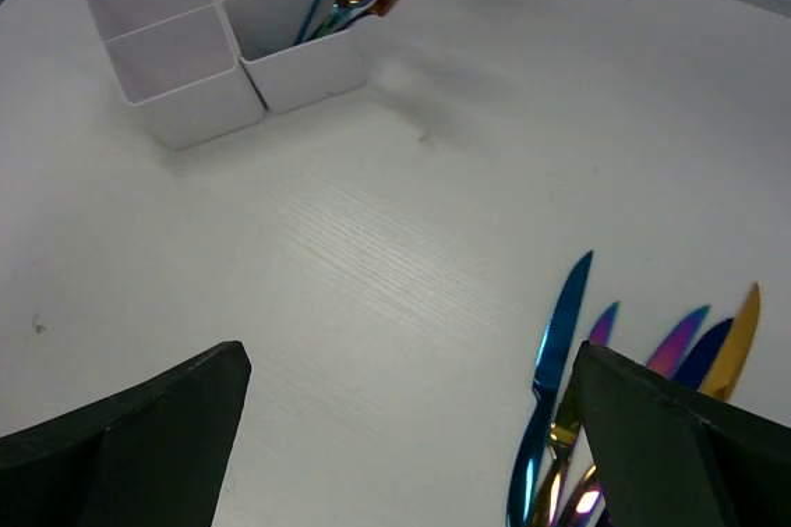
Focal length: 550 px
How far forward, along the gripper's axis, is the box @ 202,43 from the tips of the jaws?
About 0.354 m.

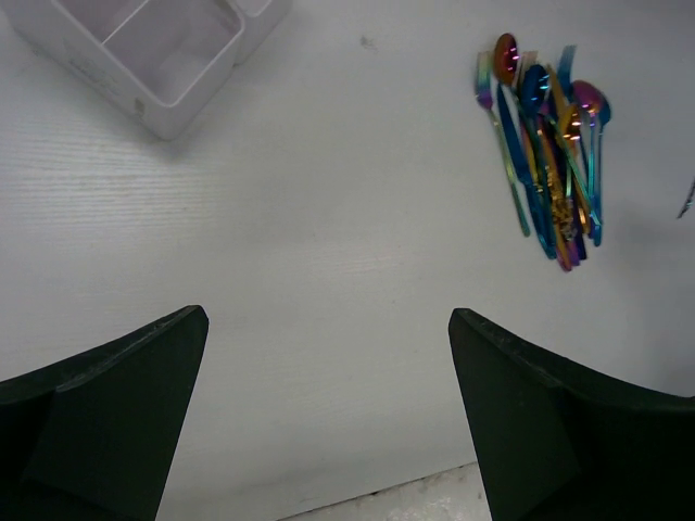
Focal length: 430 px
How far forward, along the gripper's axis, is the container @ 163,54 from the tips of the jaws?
About 0.264 m.

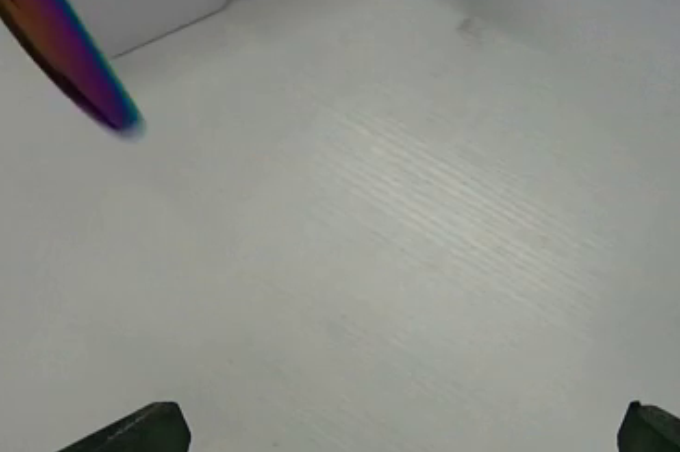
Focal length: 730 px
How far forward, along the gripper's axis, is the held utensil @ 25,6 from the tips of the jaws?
About 0.086 m.

